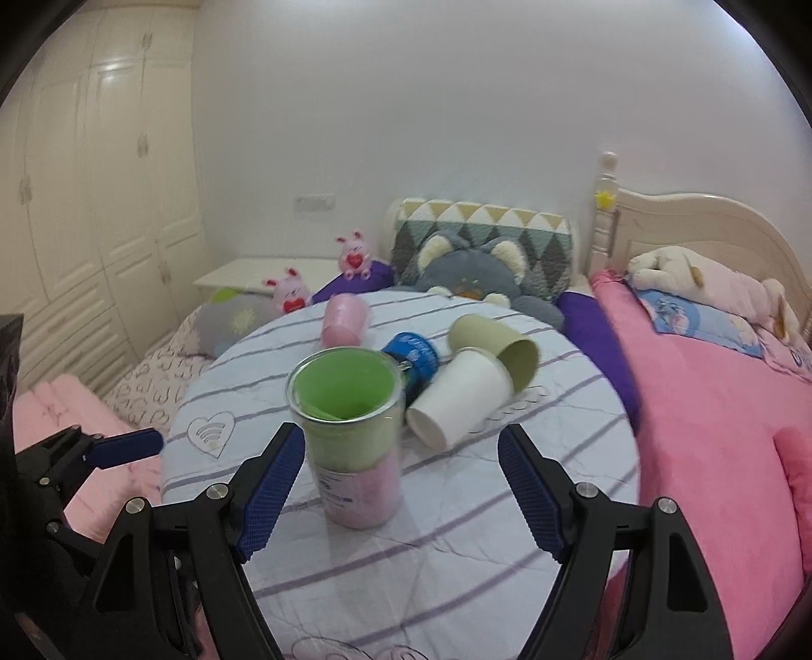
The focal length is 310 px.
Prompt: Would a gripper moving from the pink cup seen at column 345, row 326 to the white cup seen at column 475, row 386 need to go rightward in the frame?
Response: yes

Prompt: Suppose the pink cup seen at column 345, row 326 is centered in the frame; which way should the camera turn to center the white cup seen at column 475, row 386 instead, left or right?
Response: right

